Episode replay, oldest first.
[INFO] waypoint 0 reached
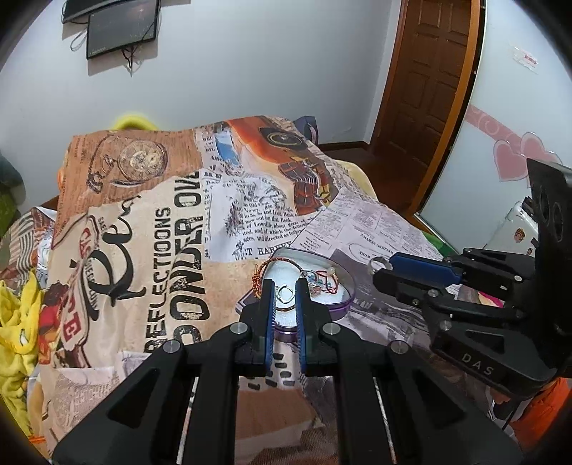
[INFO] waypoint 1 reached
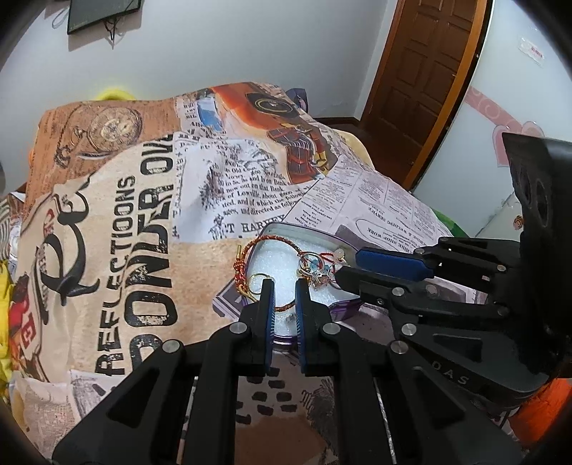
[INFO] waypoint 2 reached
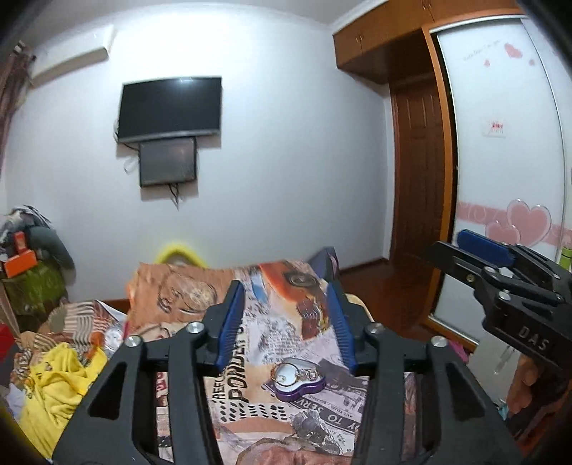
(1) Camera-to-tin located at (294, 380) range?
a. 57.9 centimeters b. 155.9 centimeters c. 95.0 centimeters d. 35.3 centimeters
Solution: d
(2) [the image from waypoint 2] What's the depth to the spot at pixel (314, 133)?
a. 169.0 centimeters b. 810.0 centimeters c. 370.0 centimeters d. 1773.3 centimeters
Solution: a
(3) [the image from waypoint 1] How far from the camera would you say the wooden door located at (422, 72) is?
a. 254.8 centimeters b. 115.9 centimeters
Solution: b
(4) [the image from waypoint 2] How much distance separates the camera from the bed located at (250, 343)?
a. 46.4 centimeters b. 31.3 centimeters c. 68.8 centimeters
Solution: a
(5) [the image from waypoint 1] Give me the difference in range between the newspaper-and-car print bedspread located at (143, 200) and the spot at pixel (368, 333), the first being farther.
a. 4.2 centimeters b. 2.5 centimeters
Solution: a
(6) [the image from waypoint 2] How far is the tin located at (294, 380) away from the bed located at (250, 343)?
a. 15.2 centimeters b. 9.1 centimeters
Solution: a
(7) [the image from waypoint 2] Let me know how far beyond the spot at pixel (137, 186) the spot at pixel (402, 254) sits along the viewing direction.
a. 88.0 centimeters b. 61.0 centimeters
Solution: a
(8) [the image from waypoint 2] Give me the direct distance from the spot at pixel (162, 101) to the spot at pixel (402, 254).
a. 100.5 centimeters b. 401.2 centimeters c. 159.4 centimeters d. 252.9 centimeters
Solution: d
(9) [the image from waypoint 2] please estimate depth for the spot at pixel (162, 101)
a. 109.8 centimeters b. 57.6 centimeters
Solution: a
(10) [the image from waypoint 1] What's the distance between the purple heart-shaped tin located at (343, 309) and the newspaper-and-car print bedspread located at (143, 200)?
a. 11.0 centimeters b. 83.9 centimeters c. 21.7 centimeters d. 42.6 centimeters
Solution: c
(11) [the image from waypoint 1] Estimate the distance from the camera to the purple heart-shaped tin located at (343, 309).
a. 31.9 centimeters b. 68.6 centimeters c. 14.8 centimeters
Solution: c
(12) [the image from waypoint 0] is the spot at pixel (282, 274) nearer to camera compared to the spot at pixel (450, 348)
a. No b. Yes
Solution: a
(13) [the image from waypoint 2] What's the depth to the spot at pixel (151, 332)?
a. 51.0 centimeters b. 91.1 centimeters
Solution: a
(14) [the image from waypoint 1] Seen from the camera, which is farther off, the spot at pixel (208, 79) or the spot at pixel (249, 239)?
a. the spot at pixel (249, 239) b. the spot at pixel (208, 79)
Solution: b
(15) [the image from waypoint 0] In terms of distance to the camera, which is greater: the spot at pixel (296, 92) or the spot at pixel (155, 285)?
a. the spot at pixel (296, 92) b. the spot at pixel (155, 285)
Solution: a
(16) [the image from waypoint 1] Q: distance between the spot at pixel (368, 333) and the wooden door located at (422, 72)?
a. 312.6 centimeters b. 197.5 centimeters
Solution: b
